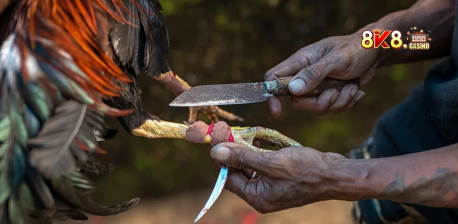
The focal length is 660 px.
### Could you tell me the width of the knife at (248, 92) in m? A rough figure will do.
0.02 meters

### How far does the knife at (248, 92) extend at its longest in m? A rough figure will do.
0.21 meters

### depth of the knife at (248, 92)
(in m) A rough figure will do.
0.74 meters

